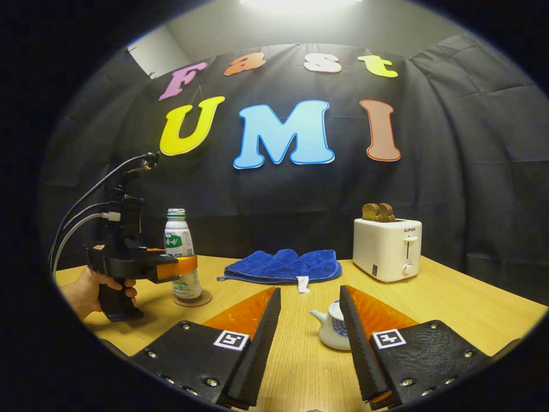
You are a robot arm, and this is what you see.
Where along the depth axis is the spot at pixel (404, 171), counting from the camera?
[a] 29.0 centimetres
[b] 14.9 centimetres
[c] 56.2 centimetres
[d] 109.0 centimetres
[c]
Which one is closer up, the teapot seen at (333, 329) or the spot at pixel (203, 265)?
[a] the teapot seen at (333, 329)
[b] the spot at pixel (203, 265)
[a]
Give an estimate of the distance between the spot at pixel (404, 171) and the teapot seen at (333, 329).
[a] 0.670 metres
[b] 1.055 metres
[a]
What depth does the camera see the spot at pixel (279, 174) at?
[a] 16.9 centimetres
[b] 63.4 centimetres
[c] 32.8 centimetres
[b]
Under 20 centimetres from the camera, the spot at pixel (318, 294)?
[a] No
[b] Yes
[a]
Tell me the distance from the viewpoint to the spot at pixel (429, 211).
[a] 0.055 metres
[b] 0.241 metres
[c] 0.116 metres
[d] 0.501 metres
[d]
